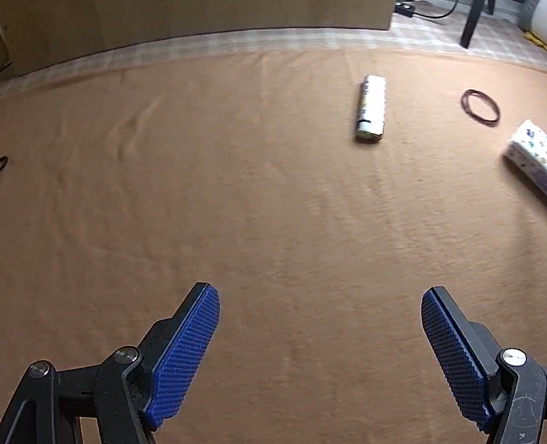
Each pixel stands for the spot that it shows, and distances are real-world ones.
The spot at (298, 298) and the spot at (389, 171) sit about 133mm from each other.
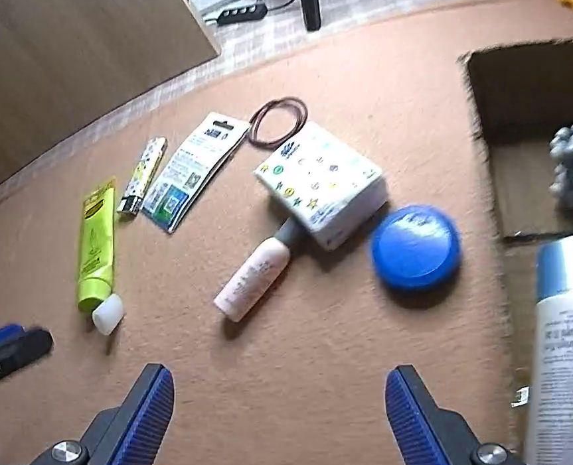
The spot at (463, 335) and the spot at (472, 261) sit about 41mm from each other.
